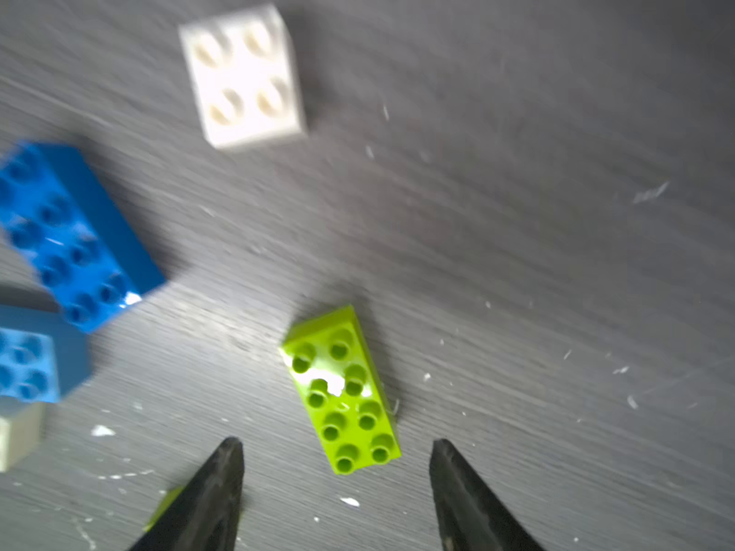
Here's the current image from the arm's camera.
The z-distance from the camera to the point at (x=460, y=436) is 15.2 centimeters.
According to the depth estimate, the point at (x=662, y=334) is 13.8 centimeters from the camera.
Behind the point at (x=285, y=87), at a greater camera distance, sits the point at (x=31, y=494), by 6.8 centimeters.
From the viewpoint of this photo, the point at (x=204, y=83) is 9.7 centimeters away.
